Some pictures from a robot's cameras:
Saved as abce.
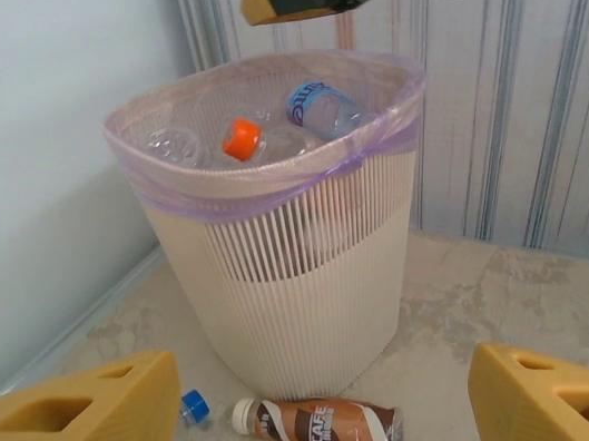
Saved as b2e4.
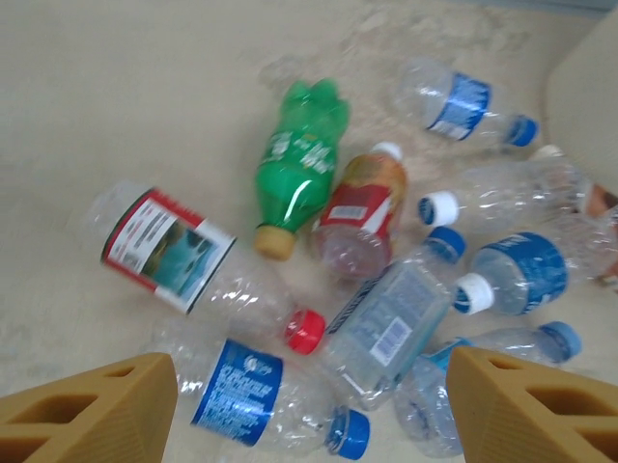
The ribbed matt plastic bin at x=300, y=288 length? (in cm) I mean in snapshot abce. roughly 36.9cm
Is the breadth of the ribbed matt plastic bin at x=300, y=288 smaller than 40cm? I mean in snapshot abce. yes
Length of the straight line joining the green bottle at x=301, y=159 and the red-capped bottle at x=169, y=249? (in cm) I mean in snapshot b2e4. roughly 11.6cm
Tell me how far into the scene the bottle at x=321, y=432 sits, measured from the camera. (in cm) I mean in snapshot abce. roughly 38.1cm
